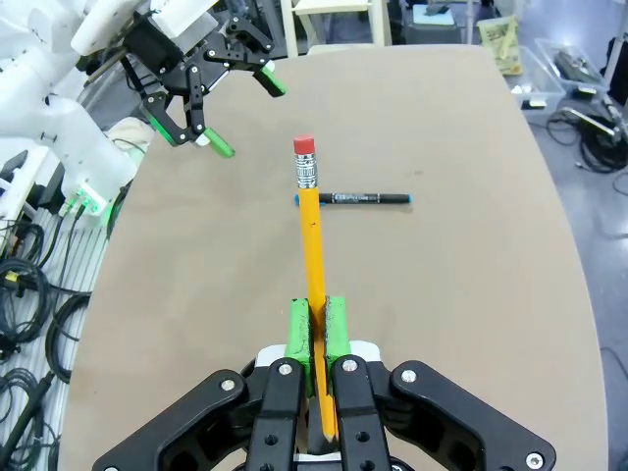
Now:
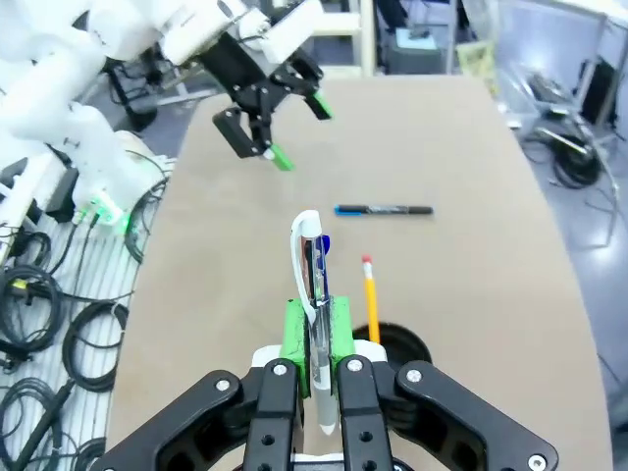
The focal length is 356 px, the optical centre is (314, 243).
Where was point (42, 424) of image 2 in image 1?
[25, 414]
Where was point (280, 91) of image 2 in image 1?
[219, 69]
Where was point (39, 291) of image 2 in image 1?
[29, 284]
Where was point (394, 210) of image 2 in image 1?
[363, 199]
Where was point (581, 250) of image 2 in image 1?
[608, 239]
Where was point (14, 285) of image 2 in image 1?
[6, 277]
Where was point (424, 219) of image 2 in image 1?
[401, 209]
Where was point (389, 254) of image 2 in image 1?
[351, 253]
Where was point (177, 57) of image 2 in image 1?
[83, 46]
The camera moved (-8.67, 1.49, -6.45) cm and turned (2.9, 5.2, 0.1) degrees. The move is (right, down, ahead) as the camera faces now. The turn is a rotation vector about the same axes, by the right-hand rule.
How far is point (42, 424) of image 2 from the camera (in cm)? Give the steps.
In image 1: (25, 414)
Lens distortion: too large to triangulate
Depth by eye ~ 44.3 cm
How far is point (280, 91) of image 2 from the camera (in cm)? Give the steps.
In image 1: (219, 69)
Lens distortion: too large to triangulate
Depth by eye ~ 37.5 cm
